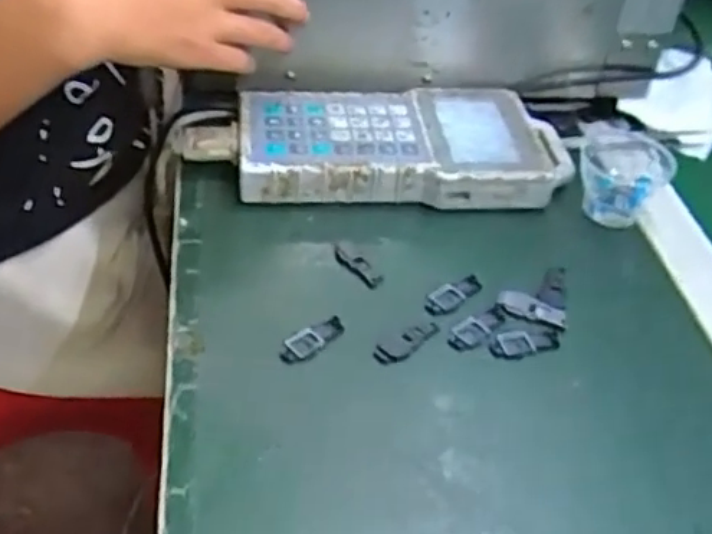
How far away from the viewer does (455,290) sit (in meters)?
0.471

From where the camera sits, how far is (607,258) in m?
0.518

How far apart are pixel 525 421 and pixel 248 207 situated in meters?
0.214

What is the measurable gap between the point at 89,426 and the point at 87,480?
0.396 meters

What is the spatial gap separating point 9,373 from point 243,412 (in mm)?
389

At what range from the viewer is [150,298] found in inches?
25.70

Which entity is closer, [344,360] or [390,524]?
[390,524]

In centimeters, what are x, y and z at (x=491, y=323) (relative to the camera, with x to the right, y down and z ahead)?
(7.5, 3.1, 45.7)

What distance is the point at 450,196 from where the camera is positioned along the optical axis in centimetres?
51.9

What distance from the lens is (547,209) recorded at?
1.742 ft

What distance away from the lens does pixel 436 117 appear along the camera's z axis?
0.553 m

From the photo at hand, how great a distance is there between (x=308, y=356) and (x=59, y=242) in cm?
30.8

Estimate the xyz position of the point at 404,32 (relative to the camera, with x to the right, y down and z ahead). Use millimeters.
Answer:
(35, -168, 574)

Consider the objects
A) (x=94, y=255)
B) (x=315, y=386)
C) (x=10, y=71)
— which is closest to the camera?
(x=315, y=386)

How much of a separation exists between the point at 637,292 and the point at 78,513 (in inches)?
34.46

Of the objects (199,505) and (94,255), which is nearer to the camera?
(199,505)

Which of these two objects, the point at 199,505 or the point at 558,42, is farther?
the point at 558,42

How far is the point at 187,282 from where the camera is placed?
1.501 feet

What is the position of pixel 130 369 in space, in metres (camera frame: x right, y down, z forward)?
(-0.194, 0.088, 0.694)

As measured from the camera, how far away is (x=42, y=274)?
0.638 meters

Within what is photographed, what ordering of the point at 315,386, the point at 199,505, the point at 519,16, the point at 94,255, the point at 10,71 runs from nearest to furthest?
the point at 199,505 → the point at 315,386 → the point at 10,71 → the point at 519,16 → the point at 94,255

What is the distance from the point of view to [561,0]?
56.7 centimetres

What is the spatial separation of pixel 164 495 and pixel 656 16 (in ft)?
1.525
